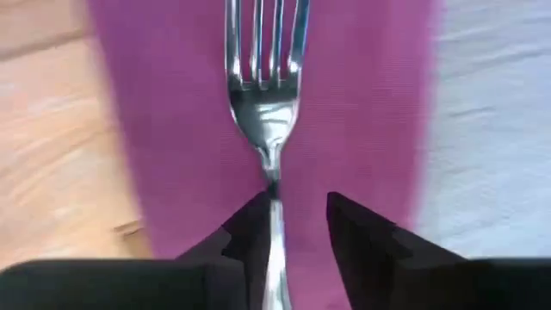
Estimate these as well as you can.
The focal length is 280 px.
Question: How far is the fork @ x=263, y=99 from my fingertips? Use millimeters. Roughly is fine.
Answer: approximately 46 mm

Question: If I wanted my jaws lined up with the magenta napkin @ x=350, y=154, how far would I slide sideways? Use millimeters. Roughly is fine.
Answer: right 25 mm

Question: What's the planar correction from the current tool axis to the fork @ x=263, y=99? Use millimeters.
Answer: left 16 mm, then up 39 mm

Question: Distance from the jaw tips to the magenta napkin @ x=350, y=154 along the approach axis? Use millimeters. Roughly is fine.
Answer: approximately 32 mm

